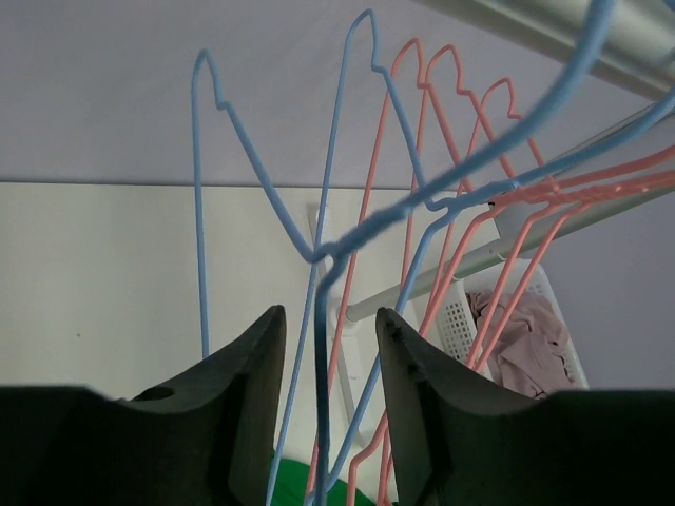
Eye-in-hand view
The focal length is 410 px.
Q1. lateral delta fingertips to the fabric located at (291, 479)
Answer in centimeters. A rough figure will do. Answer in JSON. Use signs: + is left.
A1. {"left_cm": 6}

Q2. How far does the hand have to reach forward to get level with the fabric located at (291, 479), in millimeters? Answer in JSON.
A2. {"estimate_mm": 34}

